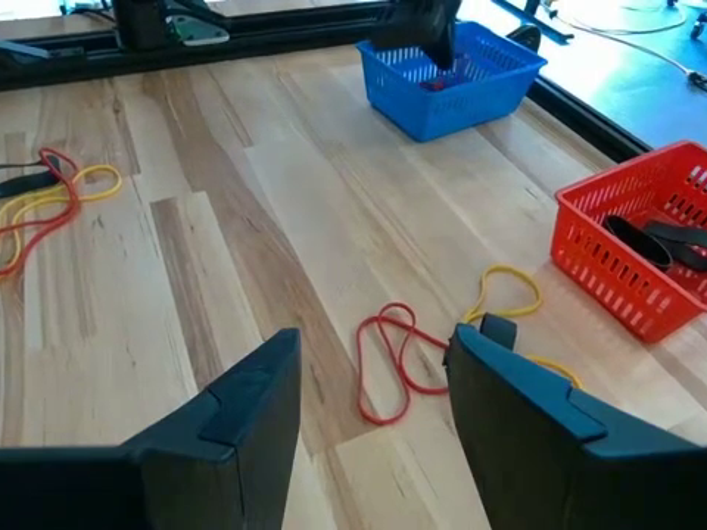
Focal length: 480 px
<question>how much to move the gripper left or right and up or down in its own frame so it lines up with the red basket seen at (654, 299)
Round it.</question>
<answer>0.18 m right, then 0.06 m down</answer>
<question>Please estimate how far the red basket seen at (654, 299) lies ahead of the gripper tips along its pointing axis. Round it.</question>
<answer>roughly 0.16 m</answer>
